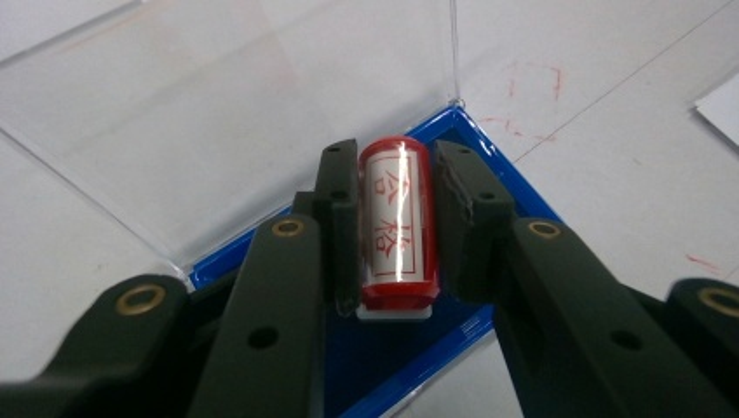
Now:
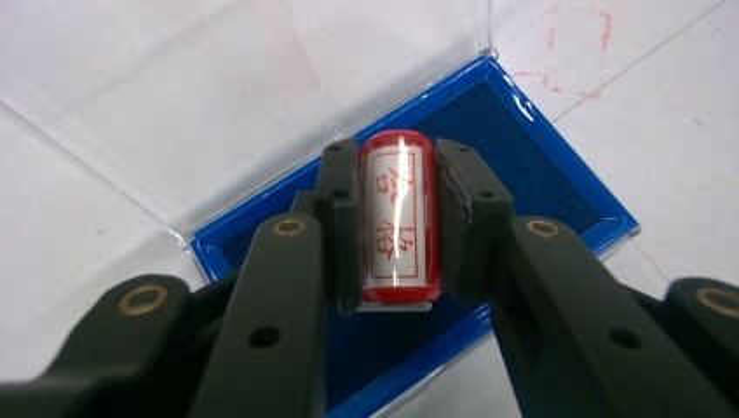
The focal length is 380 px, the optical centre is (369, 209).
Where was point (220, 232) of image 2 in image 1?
[217, 265]
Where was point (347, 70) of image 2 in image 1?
[332, 116]
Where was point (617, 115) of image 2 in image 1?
[570, 156]
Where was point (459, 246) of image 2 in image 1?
on the gripper
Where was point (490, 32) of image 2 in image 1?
[457, 84]
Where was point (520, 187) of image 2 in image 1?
hidden
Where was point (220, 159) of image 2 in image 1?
[215, 197]
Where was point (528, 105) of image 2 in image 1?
[492, 148]
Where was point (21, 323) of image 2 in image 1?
[18, 356]
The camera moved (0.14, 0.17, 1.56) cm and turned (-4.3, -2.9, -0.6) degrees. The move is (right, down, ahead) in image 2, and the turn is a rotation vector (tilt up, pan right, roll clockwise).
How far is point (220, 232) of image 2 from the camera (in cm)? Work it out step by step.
Same point in image 1: (217, 265)
Lens distortion: small
With the camera's turn undone = (217, 265) rotated by (4.3, 2.9, 0.6) degrees = (240, 234)
Shift in x = 240 - 220 = 20 px
Pixels from centre = 240 - 369 = -129 px
Depth = (focal length * move right - pixels from centre * move ahead) / shift = (380 * 0.14 - (-129) * 1.56) / 20 = (53.2 - (-201.24)) / 20 = 254.44 / 20 = 12.7 cm
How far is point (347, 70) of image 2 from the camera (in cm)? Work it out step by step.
Same point in image 1: (332, 116)
Lens distortion: small
With the camera's turn undone = (332, 116) rotated by (4.3, 2.9, 0.6) degrees = (352, 85)
Shift in y = 85 - 70 = 15 px
Pixels from centre = 85 - 209 = -124 px
Depth = (focal length * move down - pixels from centre * move ahead) / shift = (380 * 0.17 - (-124) * 1.56) / 15 = (64.6 - (-193.44)) / 15 = 258.04 / 15 = 17.2 cm
